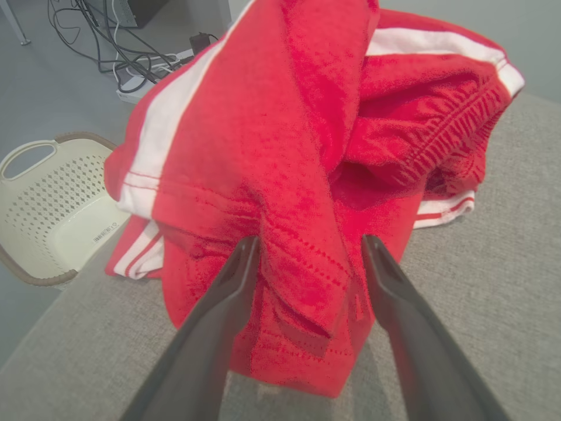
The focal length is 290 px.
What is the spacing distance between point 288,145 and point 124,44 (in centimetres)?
131.1

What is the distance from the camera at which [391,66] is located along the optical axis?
11.6cm

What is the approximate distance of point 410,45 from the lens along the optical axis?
0.14 meters

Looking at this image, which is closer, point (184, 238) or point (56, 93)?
point (184, 238)

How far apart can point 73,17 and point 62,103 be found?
625mm

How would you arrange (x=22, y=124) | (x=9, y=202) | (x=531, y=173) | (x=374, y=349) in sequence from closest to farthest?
(x=374, y=349), (x=531, y=173), (x=9, y=202), (x=22, y=124)

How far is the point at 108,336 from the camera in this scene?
0.15m

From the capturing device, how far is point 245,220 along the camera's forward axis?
106mm

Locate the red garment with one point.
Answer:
(304, 134)

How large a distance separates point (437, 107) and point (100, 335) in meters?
0.19

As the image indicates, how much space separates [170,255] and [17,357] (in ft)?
0.38

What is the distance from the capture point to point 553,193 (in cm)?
16.1

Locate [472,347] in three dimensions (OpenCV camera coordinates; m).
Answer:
(0.087, 0.062, 0.117)

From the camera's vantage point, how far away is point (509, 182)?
0.556 ft

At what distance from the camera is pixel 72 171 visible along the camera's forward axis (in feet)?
1.98

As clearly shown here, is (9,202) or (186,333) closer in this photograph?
(186,333)

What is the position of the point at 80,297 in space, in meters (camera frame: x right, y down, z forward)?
(-0.114, 0.050, 0.174)

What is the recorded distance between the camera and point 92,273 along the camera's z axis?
0.597ft
